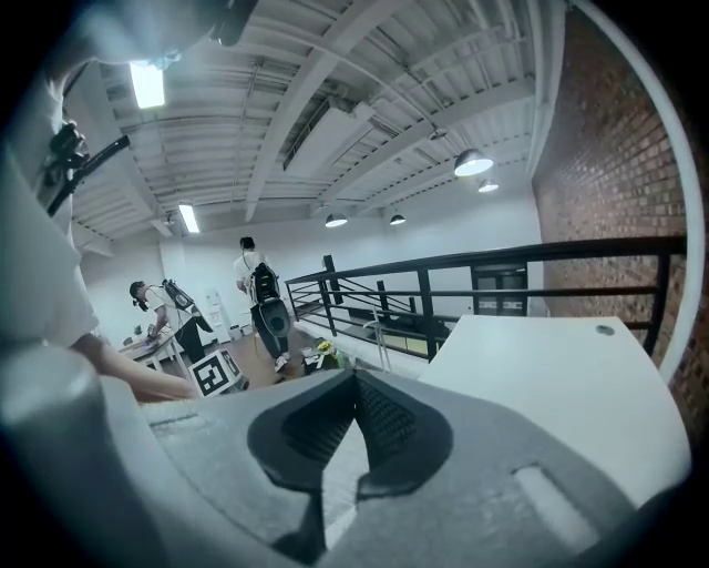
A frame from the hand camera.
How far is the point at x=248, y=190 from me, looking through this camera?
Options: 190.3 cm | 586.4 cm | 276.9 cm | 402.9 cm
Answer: 276.9 cm
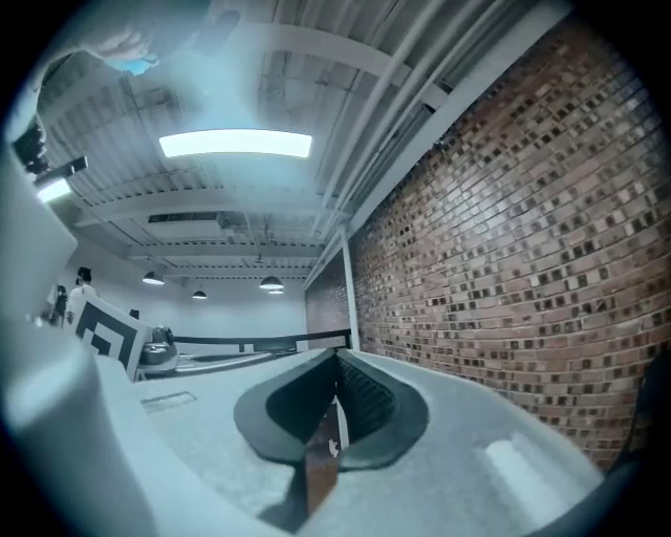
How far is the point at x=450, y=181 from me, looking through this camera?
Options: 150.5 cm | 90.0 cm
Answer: 90.0 cm
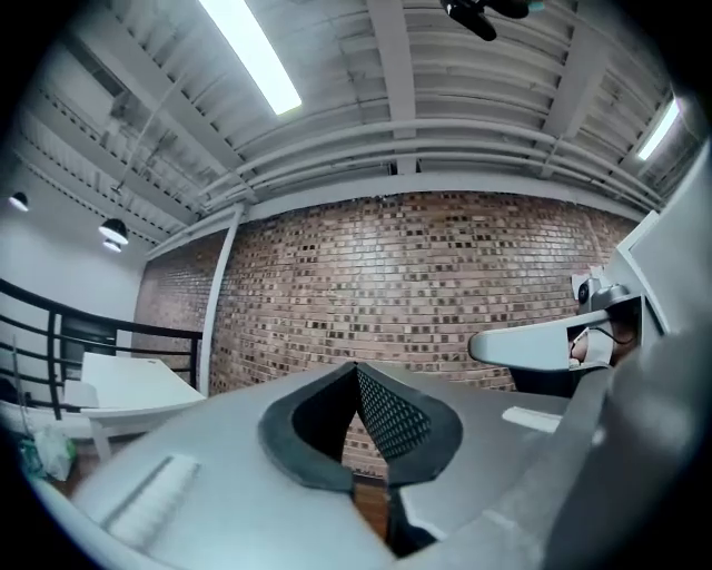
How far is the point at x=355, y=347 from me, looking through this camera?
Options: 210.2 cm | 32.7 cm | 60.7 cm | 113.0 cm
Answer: 113.0 cm
